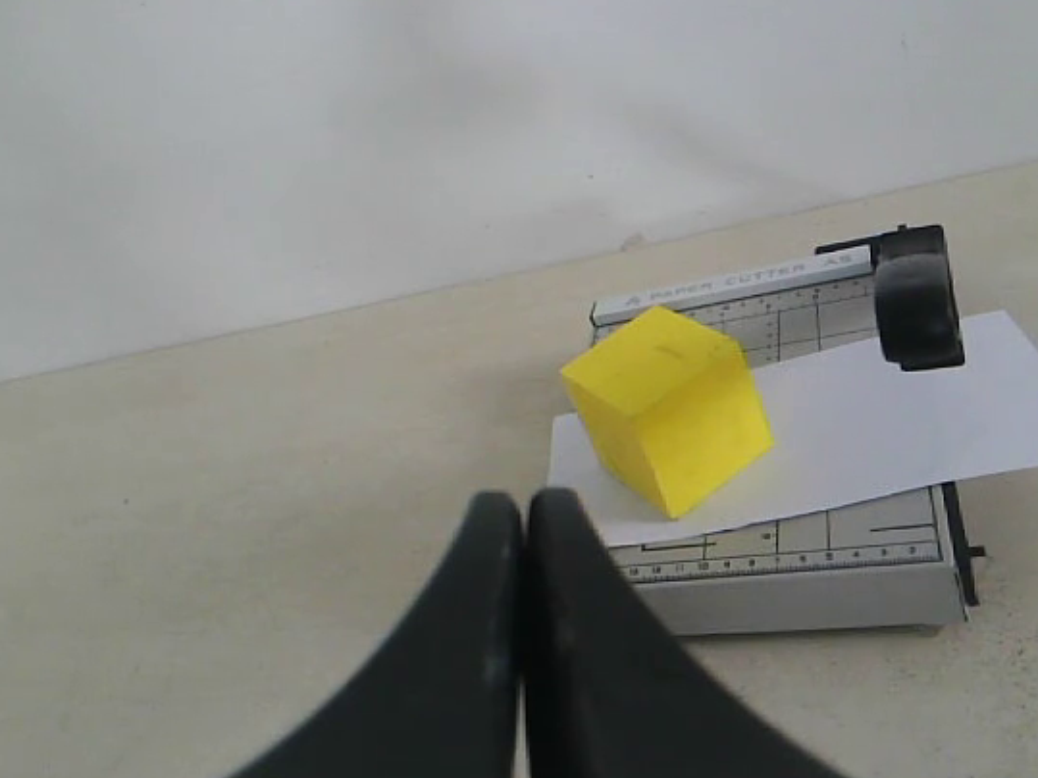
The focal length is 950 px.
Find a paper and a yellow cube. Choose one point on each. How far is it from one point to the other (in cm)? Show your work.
Paper: at (867, 430), depth ≈ 41.4 cm
Yellow cube: at (667, 401), depth ≈ 39.3 cm
Gap across the image ≈ 9.1 cm
Depth gap = 41.4 - 39.3 = 2.1 cm
Total distance = √(gap across the image² + depth gap²) = √(9.1² + 2.1²) = 9.3 cm
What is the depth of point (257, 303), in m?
0.869
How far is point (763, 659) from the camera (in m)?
0.386
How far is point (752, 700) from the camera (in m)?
0.373
